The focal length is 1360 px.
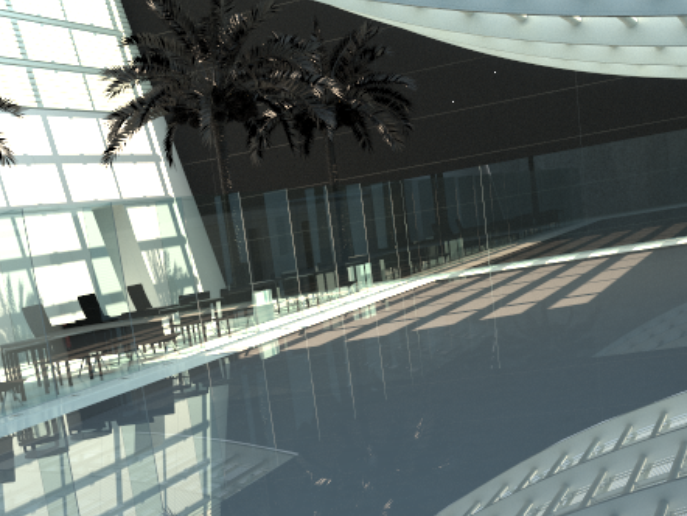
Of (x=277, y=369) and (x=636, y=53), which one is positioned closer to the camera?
(x=277, y=369)

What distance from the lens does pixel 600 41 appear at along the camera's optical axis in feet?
87.5

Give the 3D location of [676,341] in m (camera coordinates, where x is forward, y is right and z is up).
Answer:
(15.35, 3.57, -0.92)

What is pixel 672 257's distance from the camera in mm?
30947

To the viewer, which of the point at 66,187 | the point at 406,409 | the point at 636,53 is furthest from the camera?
the point at 66,187

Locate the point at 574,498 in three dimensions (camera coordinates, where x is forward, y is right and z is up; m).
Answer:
(8.12, 1.37, -1.39)

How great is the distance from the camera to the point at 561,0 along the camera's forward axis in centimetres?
2081

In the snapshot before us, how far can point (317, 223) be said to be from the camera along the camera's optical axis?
3205cm

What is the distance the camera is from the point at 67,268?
20354 millimetres

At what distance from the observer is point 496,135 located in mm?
40077

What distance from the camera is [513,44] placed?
33.2 metres

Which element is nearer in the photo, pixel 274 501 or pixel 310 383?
pixel 274 501

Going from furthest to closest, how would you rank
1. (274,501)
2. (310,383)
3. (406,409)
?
(310,383)
(406,409)
(274,501)

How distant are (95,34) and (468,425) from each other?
1210 inches

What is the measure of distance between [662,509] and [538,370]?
7.05 meters

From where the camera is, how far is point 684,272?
84.1 feet

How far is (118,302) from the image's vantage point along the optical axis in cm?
2180

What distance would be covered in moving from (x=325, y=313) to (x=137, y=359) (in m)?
8.69

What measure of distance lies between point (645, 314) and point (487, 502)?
11.0 meters

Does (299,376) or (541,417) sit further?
(299,376)

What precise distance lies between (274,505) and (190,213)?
16.2m

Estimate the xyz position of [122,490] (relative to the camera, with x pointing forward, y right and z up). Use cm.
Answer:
(1077, -176, -179)

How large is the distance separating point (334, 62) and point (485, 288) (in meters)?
12.8
